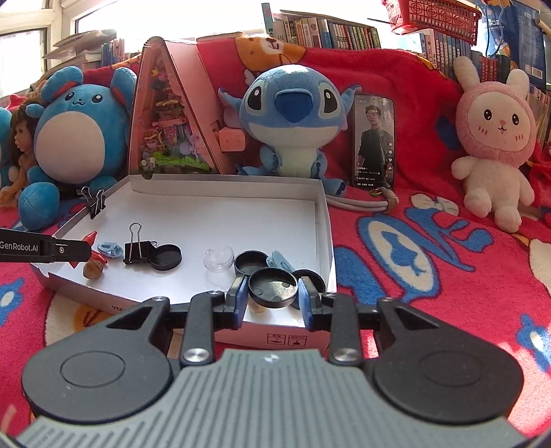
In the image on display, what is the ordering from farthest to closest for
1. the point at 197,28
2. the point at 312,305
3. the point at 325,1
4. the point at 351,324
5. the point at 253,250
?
the point at 197,28 > the point at 325,1 > the point at 253,250 > the point at 312,305 > the point at 351,324

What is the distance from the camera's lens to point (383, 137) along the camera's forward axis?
391mm

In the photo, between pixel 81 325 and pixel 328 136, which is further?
pixel 328 136

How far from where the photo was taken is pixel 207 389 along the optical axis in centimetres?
4.4

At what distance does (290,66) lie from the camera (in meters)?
0.307

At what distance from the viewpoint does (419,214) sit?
1.086 ft

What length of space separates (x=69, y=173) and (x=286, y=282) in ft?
1.335

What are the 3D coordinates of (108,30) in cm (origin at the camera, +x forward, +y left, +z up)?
(37.3, 37.6, 43.5)

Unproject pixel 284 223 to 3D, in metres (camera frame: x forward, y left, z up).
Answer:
(0.306, -0.014, -0.004)

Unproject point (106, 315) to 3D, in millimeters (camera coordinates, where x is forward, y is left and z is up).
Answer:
(182, 147, -84)

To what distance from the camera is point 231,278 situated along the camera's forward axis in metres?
0.231

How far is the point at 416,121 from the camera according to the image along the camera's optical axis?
382 mm

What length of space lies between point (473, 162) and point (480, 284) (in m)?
0.246

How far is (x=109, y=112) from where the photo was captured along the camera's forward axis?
33.0 cm

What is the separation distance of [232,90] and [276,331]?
1.279 feet

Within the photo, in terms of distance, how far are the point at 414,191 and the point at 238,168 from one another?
29.7cm

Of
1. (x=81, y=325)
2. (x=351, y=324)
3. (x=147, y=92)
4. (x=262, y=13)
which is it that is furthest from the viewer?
(x=262, y=13)

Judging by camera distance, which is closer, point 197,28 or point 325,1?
point 325,1

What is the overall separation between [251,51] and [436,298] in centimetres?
44.2

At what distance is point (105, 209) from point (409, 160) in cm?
50.1

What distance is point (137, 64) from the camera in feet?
1.198

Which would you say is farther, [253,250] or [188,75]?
[188,75]

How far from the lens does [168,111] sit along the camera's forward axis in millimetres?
344
